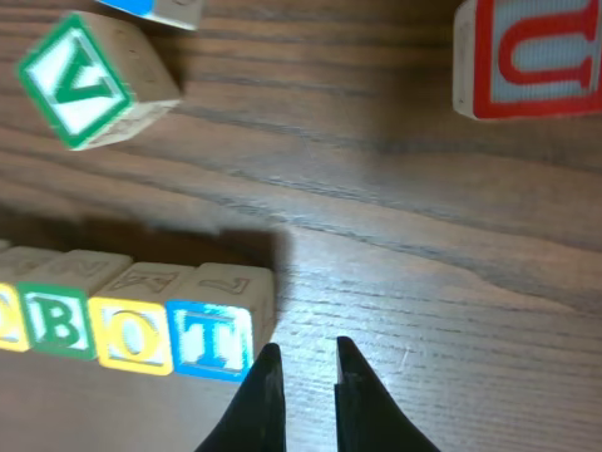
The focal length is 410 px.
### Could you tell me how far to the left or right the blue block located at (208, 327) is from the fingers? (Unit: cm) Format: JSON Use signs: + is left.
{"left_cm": 2.8}

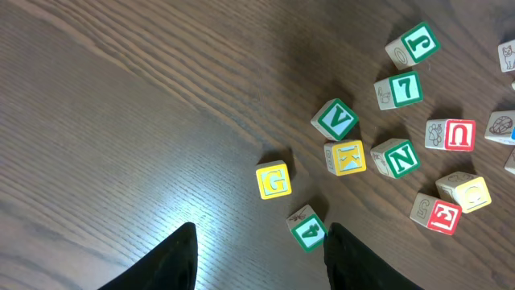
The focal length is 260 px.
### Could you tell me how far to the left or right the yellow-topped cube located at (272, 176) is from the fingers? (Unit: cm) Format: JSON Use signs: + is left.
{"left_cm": -1.3}

